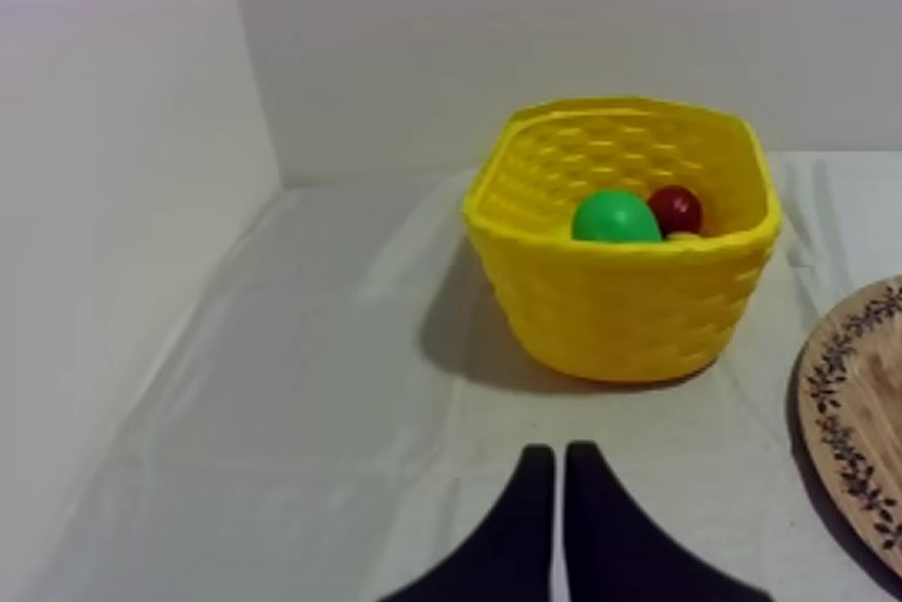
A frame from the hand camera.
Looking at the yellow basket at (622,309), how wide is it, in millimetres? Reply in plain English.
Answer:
The yellow basket at (622,309) is roughly 168 millimetres across.
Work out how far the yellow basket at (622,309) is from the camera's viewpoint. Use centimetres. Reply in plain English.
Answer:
From where the picture was taken, the yellow basket at (622,309) is about 35.2 centimetres away.
